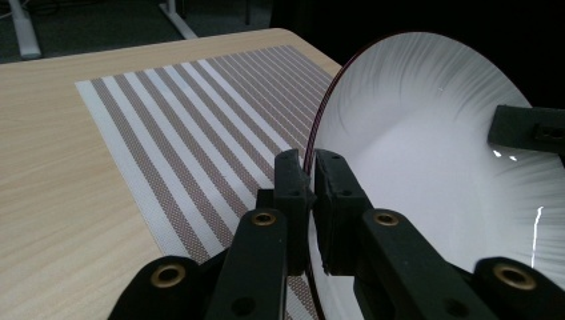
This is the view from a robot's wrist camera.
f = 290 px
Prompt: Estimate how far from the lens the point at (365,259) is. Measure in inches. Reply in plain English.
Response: The camera is separated from the point at (365,259) by 2.8 inches.

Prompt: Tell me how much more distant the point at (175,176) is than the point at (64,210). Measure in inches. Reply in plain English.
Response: The distance from the camera to the point at (175,176) exceeds that to the point at (64,210) by 1.5 inches.

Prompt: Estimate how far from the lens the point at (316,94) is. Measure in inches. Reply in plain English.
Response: The point at (316,94) has a depth from the camera of 15.0 inches.

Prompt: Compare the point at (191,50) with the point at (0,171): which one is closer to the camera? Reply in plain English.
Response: Depth-wise, of the point at (191,50) and the point at (0,171), the nearer is the point at (0,171).

